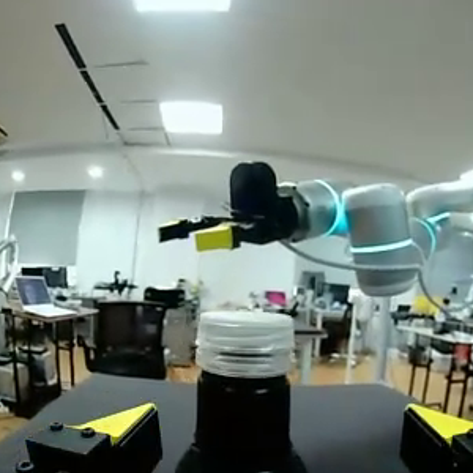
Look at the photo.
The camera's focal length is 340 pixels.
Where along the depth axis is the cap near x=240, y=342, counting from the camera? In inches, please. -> 4.6
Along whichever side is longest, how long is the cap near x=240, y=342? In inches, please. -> 1.4
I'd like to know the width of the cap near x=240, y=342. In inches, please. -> 1.0
